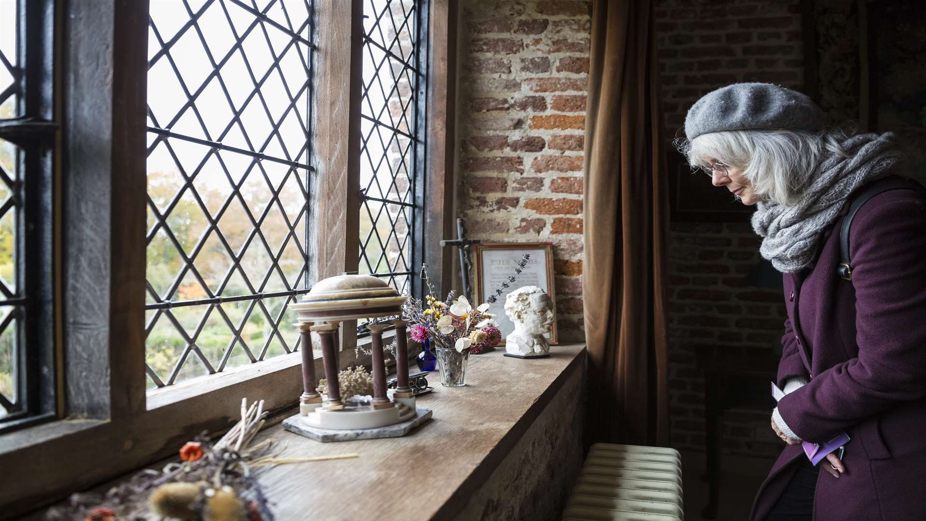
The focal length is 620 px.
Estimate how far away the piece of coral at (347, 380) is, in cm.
152.5
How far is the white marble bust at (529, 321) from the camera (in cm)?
258.6
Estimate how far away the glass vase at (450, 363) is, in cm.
203.9
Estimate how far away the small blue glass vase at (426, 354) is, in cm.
228.5
